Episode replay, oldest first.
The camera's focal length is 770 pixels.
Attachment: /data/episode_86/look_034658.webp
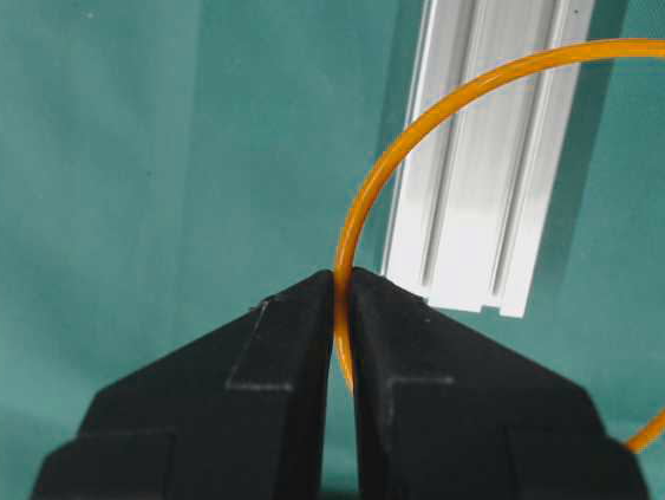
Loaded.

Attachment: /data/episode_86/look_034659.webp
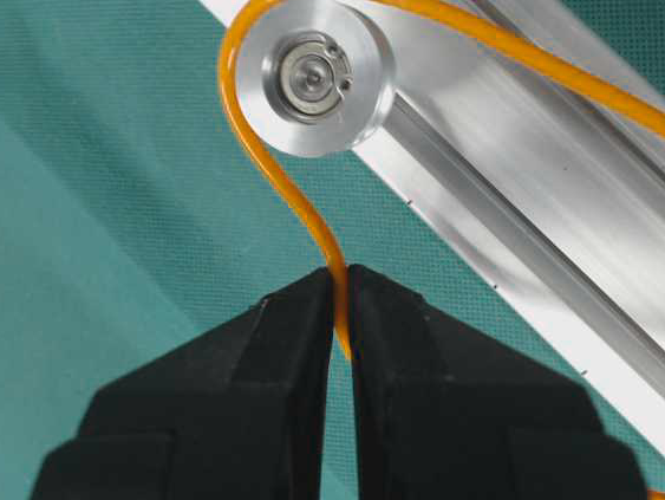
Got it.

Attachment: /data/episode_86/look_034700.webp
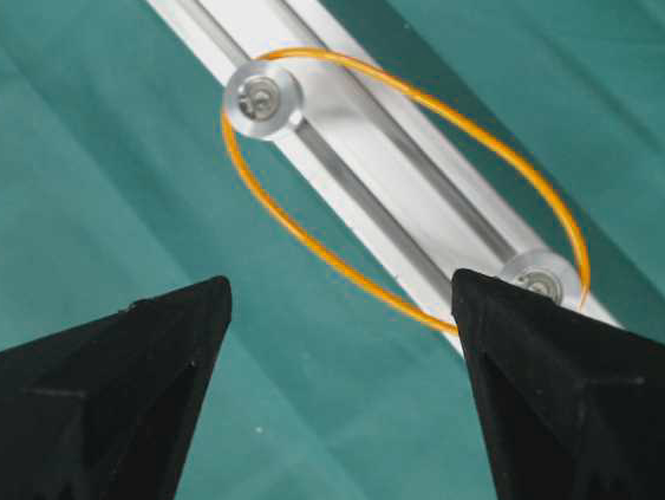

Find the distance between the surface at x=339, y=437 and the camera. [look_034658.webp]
Seen from the camera, the surface at x=339, y=437 lies at a depth of 39.5 centimetres.
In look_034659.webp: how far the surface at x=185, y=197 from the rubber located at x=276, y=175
The 3D distance between the surface at x=185, y=197 and the rubber located at x=276, y=175 comes to 9.7 centimetres.
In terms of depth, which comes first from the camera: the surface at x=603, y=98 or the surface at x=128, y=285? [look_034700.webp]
Comparing the surface at x=603, y=98 with the surface at x=128, y=285, the nearer to the camera is the surface at x=603, y=98.
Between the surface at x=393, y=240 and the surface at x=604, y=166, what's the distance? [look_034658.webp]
The distance from the surface at x=393, y=240 to the surface at x=604, y=166 is 10.3 centimetres.
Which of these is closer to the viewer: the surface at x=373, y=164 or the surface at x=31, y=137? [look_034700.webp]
From the camera's viewpoint, the closer of the surface at x=373, y=164 and the surface at x=31, y=137 is the surface at x=373, y=164.
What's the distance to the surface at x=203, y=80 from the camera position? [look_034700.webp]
The distance from the camera to the surface at x=203, y=80 comes out to 39.7 centimetres.
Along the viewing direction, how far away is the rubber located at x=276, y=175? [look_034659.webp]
Measured from the camera, the rubber located at x=276, y=175 is 15.9 centimetres away.
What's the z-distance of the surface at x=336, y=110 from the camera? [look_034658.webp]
From the lens, the surface at x=336, y=110 is about 33.0 centimetres away.
